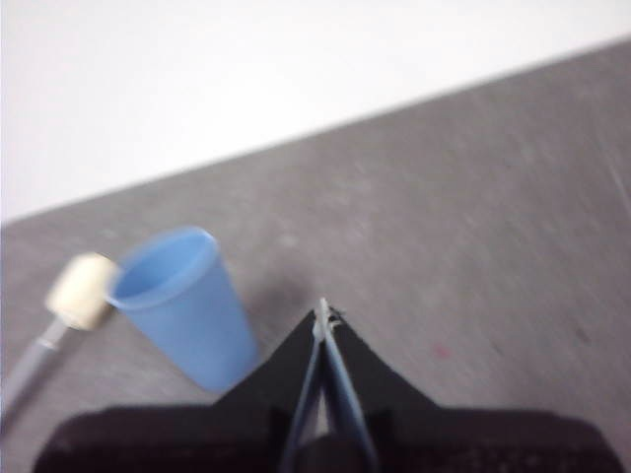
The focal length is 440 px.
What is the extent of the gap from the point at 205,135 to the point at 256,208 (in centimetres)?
26.9

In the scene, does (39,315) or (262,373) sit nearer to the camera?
(262,373)

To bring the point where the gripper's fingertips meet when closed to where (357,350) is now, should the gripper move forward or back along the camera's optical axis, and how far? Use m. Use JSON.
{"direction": "back", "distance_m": 0.032}

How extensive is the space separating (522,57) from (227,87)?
0.461 metres

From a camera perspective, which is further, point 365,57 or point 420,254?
point 365,57

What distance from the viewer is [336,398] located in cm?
9.9

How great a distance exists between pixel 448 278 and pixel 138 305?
0.235 metres

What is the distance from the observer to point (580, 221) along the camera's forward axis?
1.204ft

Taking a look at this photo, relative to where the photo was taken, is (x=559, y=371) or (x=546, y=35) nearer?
(x=559, y=371)

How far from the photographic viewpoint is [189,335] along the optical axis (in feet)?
1.020

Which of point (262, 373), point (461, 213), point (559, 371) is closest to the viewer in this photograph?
point (262, 373)

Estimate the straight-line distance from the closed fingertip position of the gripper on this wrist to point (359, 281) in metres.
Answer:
0.269

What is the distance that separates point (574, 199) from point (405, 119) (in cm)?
33.7

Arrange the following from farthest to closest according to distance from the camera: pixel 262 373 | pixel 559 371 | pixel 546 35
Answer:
pixel 546 35 → pixel 559 371 → pixel 262 373

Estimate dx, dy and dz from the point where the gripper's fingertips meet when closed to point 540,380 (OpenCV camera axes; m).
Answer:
(0.130, 0.061, 0.133)

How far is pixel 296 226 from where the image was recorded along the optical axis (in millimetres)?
522

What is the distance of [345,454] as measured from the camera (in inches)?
3.17

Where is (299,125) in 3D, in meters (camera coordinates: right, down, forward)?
(-0.041, -0.189, 0.763)

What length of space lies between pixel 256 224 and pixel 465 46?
410 millimetres

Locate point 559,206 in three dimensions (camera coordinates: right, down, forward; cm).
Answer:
(20.6, -2.5, 39.0)

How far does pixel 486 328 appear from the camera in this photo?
311mm

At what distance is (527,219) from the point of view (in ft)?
1.281

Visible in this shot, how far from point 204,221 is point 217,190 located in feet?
0.304

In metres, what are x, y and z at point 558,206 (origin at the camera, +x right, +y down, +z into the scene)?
(0.206, -0.025, 0.391)

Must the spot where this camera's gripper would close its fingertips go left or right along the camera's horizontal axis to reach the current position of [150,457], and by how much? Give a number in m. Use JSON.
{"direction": "left", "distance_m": 0.020}

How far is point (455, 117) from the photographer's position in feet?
2.048

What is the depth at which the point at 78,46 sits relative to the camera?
2.389 ft
